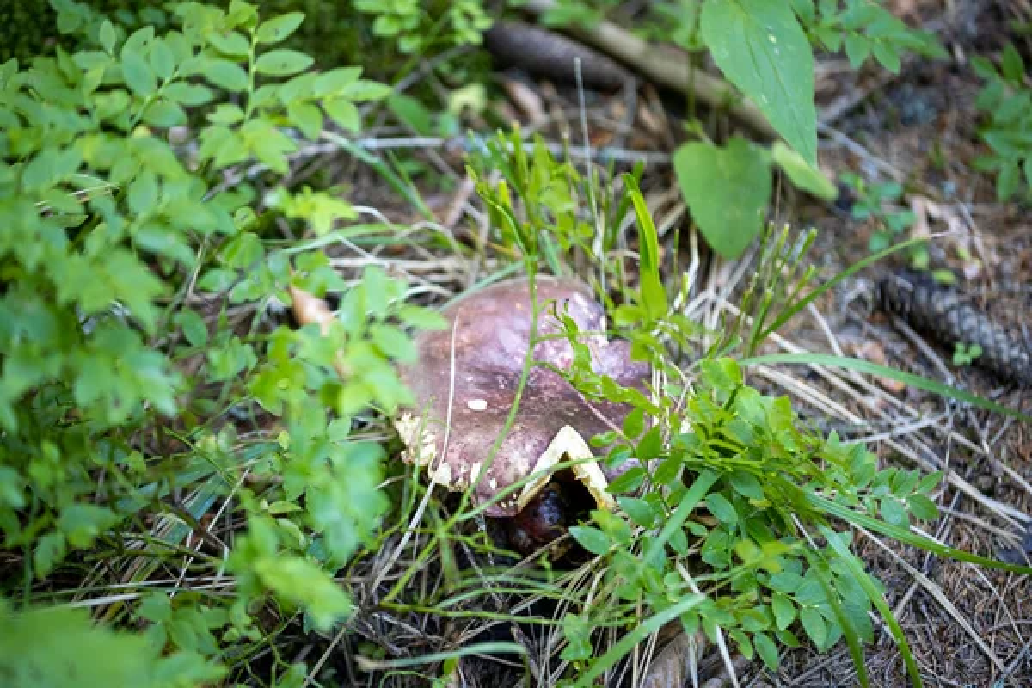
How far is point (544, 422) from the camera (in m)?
0.61
